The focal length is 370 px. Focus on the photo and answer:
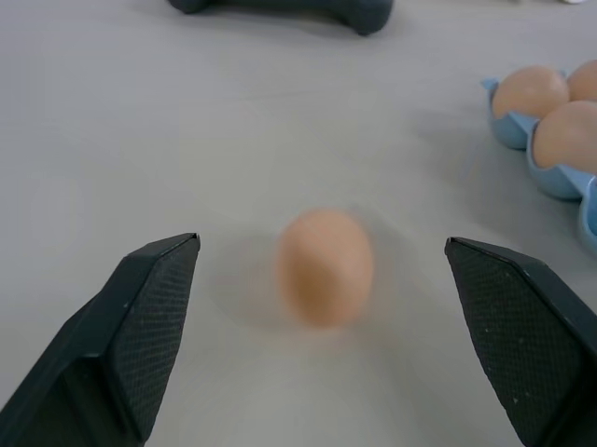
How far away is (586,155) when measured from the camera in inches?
6.69

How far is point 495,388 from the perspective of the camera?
7.8cm

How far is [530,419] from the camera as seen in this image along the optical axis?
0.067 metres

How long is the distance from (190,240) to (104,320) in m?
0.039

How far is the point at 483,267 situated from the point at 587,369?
0.101 feet

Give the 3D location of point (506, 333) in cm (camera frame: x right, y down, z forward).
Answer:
(4.3, 2.3, 7.5)

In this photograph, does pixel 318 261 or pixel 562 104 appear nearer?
pixel 318 261

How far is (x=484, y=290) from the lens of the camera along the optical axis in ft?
0.273

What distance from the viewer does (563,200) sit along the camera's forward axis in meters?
0.202

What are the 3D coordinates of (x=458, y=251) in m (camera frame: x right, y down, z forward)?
(0.042, 0.007, 0.097)

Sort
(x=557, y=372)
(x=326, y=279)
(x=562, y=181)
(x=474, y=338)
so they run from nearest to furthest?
1. (x=557, y=372)
2. (x=474, y=338)
3. (x=326, y=279)
4. (x=562, y=181)

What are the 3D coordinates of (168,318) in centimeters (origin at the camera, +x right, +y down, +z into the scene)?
(-2.8, 2.0, 7.8)

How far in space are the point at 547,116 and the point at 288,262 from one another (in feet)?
0.511

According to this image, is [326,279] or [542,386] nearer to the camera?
[542,386]

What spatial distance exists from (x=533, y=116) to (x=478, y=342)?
165 mm

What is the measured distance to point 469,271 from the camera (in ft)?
0.299

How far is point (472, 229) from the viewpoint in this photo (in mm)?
183

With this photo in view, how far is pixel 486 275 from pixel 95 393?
81 millimetres

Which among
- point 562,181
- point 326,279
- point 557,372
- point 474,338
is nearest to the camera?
point 557,372

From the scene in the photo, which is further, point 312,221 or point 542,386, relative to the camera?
point 312,221

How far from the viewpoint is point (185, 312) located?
0.093 meters

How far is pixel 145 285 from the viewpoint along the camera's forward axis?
6.8cm
